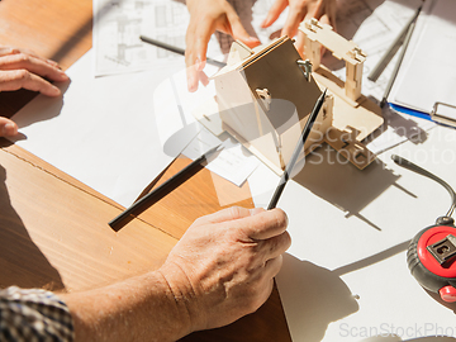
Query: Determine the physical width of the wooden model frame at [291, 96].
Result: 0.169 meters wide.
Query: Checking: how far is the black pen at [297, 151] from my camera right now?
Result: That's 0.544 meters.
